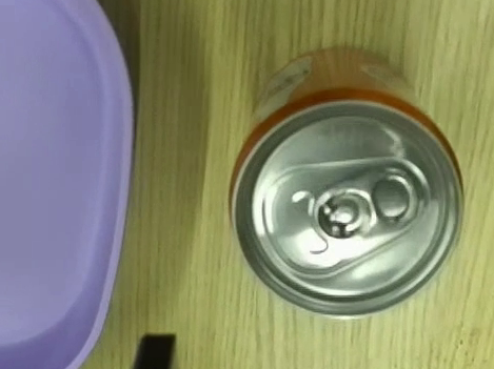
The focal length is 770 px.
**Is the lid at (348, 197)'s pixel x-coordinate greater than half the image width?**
Yes

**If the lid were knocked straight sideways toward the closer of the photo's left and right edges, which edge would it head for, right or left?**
Right

